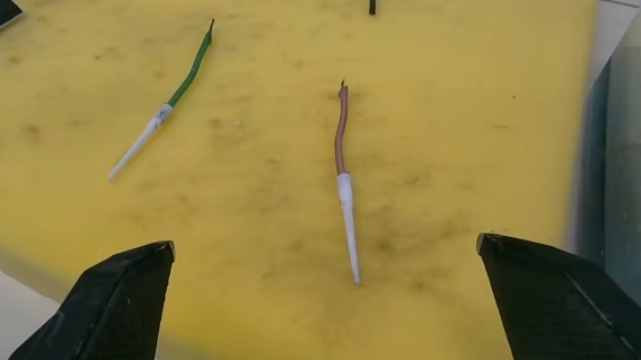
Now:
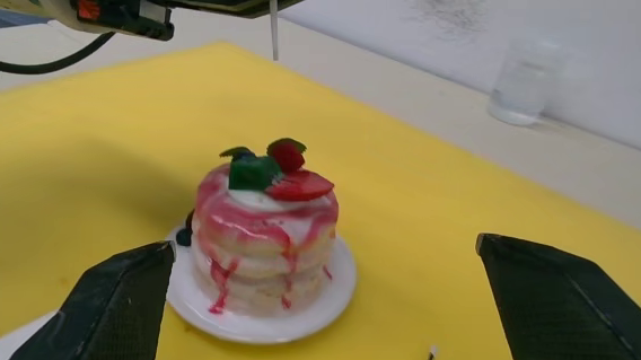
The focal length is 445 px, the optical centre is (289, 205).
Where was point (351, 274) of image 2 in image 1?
out of view
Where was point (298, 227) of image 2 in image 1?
out of view
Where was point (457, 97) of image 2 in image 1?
out of view
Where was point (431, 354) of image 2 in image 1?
out of view
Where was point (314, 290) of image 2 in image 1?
out of view
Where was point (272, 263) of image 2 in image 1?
out of view
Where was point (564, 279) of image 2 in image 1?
on the gripper
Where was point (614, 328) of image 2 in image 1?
on the gripper
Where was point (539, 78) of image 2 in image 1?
out of view
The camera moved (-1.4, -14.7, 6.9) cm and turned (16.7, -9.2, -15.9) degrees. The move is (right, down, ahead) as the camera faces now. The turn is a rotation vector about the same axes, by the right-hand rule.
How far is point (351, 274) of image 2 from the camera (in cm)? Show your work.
In image 1: out of view, so can't triangulate
Estimated depth ≈ 27.5 cm
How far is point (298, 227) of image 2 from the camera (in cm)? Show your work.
In image 1: out of view, so can't triangulate
Estimated depth ≈ 22.0 cm
